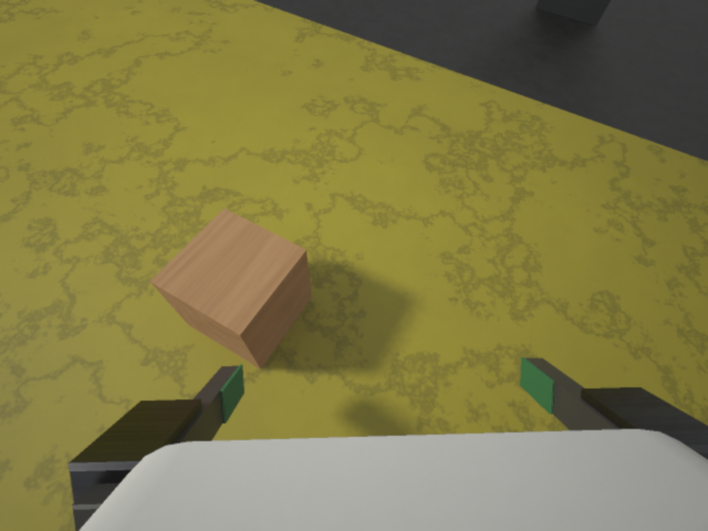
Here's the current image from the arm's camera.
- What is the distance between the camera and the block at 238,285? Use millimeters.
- The camera is 132 mm from the block at 238,285.
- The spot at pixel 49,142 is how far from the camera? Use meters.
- Maybe 0.227 m.
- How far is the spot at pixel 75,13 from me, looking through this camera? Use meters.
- The depth is 0.315 m.
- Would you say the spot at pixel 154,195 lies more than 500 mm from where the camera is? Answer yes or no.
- No.
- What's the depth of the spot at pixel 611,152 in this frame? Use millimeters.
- Maybe 249 mm.
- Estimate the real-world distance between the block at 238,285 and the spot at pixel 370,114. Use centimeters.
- Best guess: 18.1 cm.
